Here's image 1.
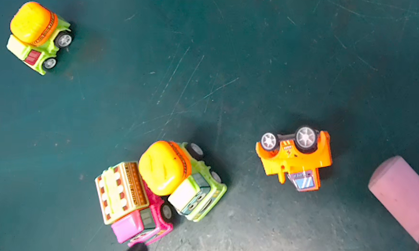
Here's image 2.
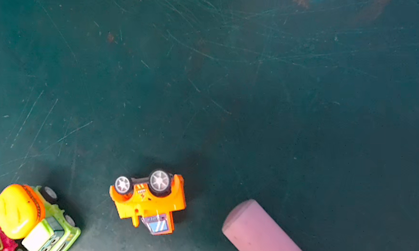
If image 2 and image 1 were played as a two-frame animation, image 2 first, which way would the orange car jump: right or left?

right

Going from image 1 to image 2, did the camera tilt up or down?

up

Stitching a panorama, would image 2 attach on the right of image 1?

yes

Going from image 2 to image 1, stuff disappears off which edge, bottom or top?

top

